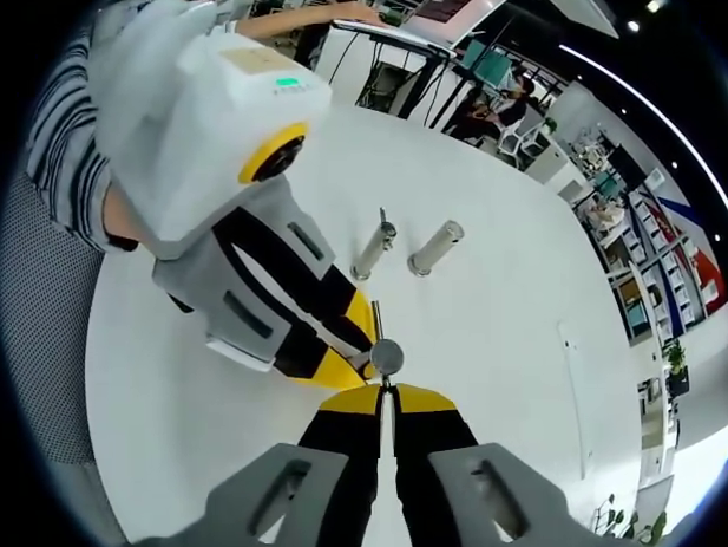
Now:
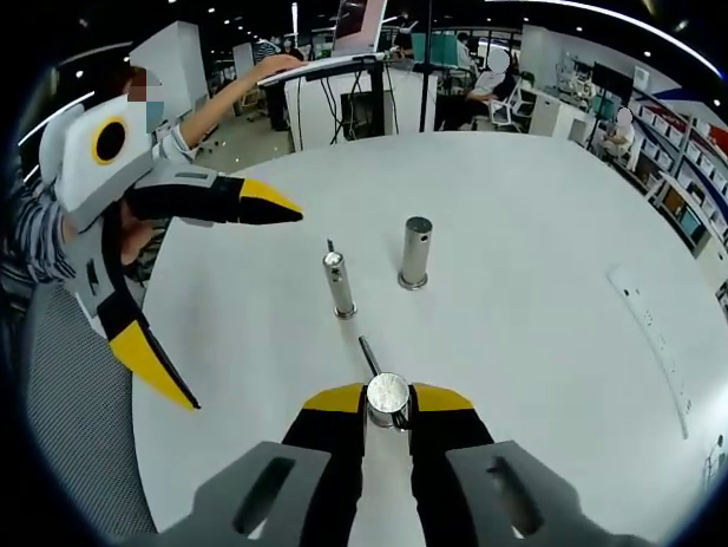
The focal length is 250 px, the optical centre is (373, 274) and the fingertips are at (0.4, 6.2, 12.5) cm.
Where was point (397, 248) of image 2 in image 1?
[415, 235]
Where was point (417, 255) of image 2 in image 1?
[437, 250]
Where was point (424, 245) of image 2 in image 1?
[449, 246]
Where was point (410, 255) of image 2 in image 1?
[431, 248]
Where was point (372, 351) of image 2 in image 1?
[380, 317]
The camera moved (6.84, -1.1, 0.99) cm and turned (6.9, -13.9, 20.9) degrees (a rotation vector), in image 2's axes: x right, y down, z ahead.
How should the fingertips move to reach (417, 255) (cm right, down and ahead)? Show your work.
In image 1: (437, 250)
Lens distortion: small
Without the rotation = (437, 250) rotated by (-6.9, 13.9, -20.9) degrees = (496, 244)
Disparity in x = 496 - 417 = 79 px
Pixels from centre = 496 - 373 = 123 px
Depth = (focal length * move right - pixels from centre * move ahead) / disparity = (250 * 6.84 - 123 * 0.99) / 79 = (1710 - 121.77) / 79 = 1588.23 / 79 = 20.1 cm
Right of the camera = (x - centre x) * depth / focal length = (417 - 373) * 20.1 / 250 = 3.5 cm
Down from the camera = (y - centre y) * depth / focal length = (255 - 274) * 20.1 / 250 = -1.5 cm
Offset = (right, down, depth) - fingertips = (3.5, -1.5, 20.1) - (0.4, 6.2, 12.5) = (3.1, -7.7, 7.6) cm
Would the fingertips close on that exact spot? no
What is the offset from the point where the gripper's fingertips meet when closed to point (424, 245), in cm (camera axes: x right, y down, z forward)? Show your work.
In image 1: (449, 246)
Lens distortion: small
Without the rotation = (449, 246) rotated by (-6.9, 13.9, -20.9) degrees = (507, 235)
Disparity in x = 507 - 424 = 83 px
Pixels from centre = 507 - 373 = 134 px
Depth = (focal length * move right - pixels from centre * move ahead) / disparity = (250 * 6.84 - 134 * 0.99) / 83 = (1710 - 132.66) / 83 = 1577.34 / 83 = 19.0 cm
Right of the camera = (x - centre x) * depth / focal length = (424 - 373) * 19.0 / 250 = 3.9 cm
Down from the camera = (y - centre y) * depth / focal length = (245 - 274) * 19.0 / 250 = -2.2 cm
Offset = (right, down, depth) - fingertips = (3.9, -2.2, 19.0) - (0.4, 6.2, 12.5) = (3.5, -8.4, 6.5) cm
Would the fingertips close on that exact spot? no
